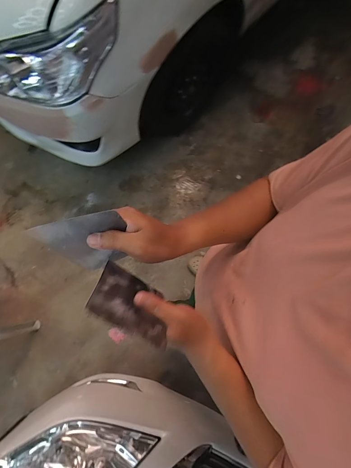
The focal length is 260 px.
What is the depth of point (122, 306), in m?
0.324
